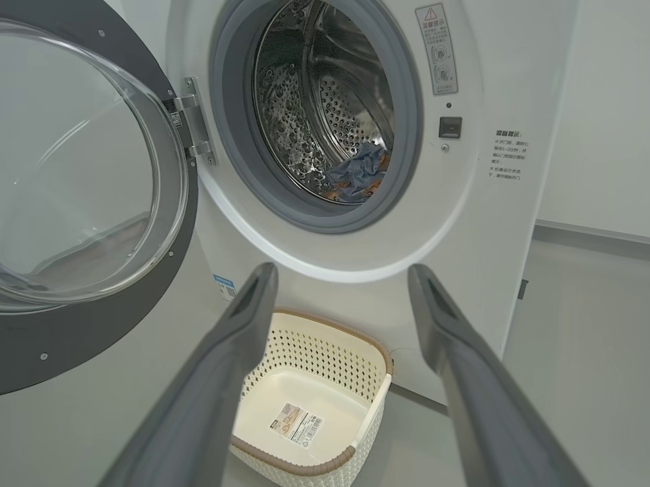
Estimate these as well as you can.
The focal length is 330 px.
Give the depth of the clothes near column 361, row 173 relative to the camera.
Roughly 60.1 cm.
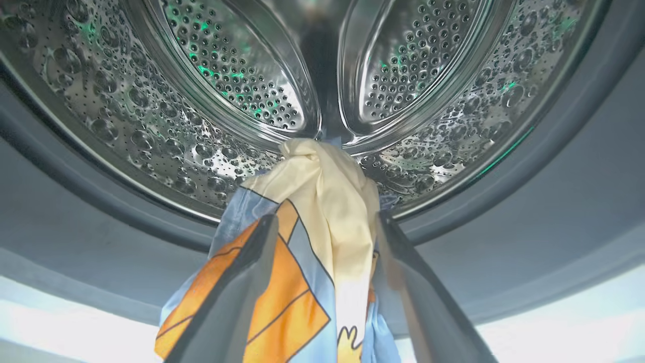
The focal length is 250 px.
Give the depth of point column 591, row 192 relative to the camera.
Roughly 12.2 cm.
